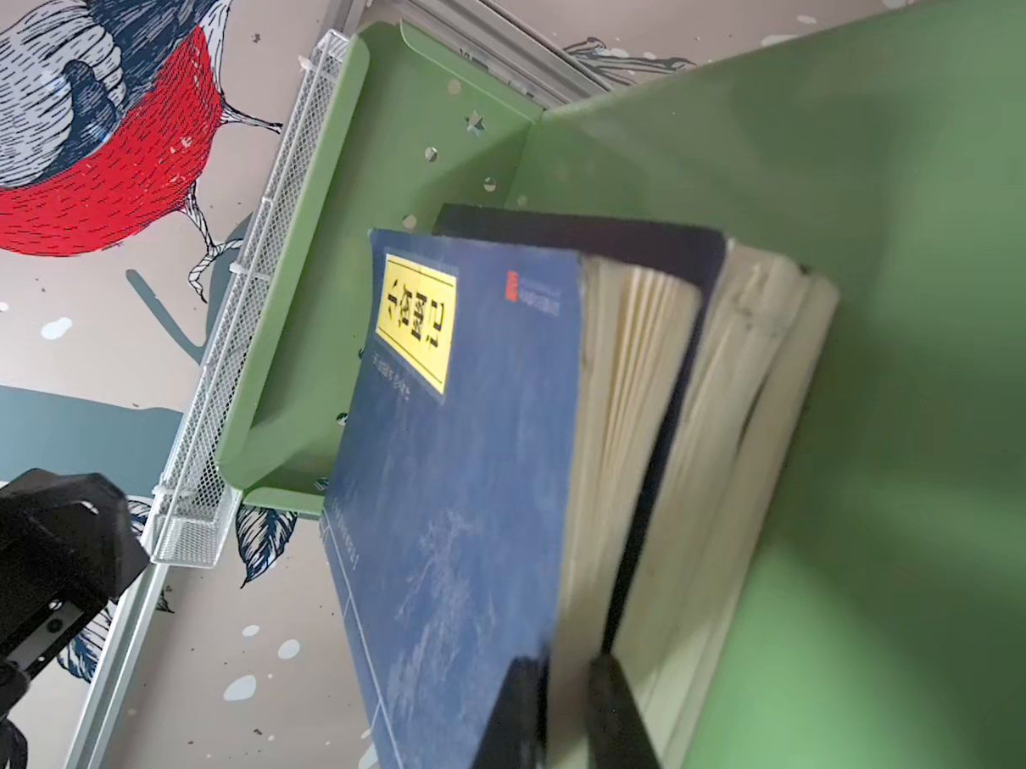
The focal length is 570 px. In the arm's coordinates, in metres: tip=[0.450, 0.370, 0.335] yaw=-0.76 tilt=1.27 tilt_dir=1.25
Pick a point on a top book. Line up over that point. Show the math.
Top book: pixel (458, 475)
Spot straight below the gripper: (677, 693)
Offset right in the picture ≈ -0.032 m
Offset up in the picture ≈ 0.043 m
Picture right, in the arm's axes = (cos(yaw), sin(yaw)) = (cos(-0.76), sin(-0.76)) = (0.725, -0.689)
Picture up, in the arm's axes = (-sin(yaw), cos(yaw)) = (0.689, 0.725)
Move = offset right * picture right + offset up * picture up = -0.032 * (0.725, -0.689) + 0.043 * (0.689, 0.725) = (0.006, 0.053) m
Target = tip + move = (0.450, 0.370) + (0.006, 0.053) = (0.456, 0.423) m
Distance to move = sqrt(0.006^2 + 0.053^2) = 0.053 m
Lined up before the move (within 0.02 m)? 0.053 >= 0.02, so no
